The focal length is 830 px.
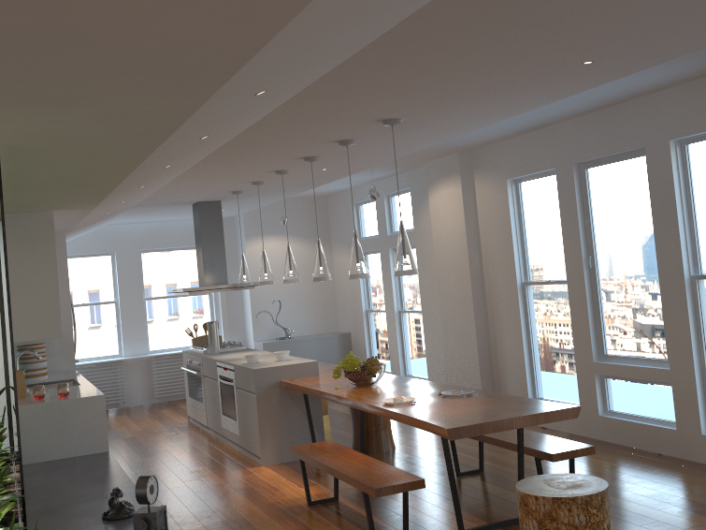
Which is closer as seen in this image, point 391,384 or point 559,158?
point 391,384

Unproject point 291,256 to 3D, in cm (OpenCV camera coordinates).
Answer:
(-54, -8, 722)

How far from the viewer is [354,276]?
230 inches

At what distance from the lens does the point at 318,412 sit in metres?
7.36

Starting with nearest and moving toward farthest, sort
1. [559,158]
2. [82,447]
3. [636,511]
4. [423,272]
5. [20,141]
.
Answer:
[20,141], [636,511], [82,447], [559,158], [423,272]

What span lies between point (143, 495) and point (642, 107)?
4.92 metres

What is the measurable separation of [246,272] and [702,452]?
14.8 ft

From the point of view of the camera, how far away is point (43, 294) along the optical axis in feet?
20.5

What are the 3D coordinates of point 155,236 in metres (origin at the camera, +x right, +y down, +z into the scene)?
(-2.81, -0.41, 11.67)

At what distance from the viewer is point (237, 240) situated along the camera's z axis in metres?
12.0

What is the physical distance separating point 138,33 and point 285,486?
485 cm

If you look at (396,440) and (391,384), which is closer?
(391,384)

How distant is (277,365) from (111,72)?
196 inches

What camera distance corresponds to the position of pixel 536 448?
5324mm

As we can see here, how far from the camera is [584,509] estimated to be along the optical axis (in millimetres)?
4171

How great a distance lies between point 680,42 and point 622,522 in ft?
8.97

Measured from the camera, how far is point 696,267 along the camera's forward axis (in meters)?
6.15

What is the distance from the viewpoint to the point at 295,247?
1194cm

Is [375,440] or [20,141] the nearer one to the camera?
[20,141]

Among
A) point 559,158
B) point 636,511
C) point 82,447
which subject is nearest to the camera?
point 636,511

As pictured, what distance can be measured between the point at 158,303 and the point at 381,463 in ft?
23.6

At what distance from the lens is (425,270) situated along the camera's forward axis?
31.6ft

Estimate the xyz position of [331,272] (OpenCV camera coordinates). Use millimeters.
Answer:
(-318, 101, 12143)
